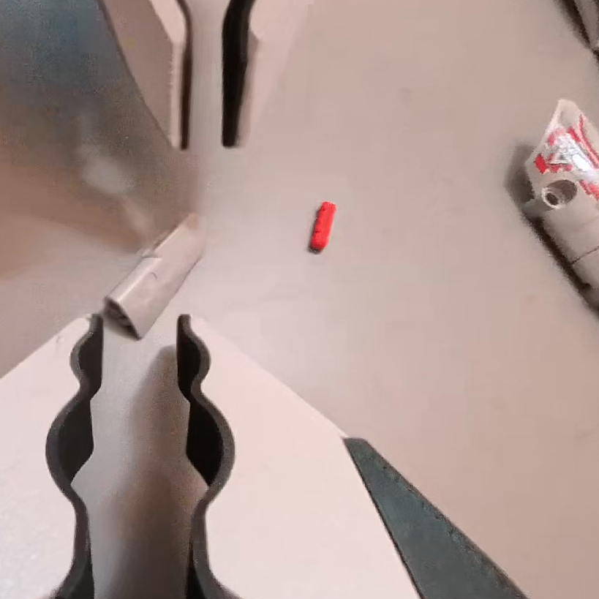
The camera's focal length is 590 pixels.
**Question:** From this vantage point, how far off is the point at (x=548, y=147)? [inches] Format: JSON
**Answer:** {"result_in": 8.6}

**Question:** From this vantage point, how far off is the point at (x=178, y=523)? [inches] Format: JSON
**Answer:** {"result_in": 5.5}

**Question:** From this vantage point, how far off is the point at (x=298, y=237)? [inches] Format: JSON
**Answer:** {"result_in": 7.4}

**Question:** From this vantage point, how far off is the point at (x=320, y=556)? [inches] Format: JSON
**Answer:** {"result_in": 2.9}

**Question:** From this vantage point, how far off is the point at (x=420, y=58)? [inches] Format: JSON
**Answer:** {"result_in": 9.3}

